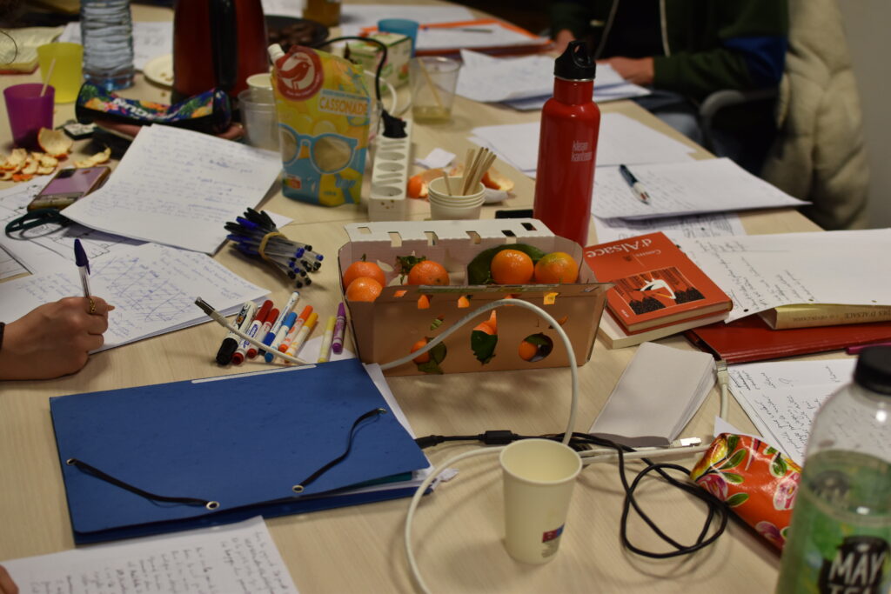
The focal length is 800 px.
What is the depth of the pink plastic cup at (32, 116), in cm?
147.4
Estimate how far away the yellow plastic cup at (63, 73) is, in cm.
167.8
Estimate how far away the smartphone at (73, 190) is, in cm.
130.9
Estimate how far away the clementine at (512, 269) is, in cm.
96.8
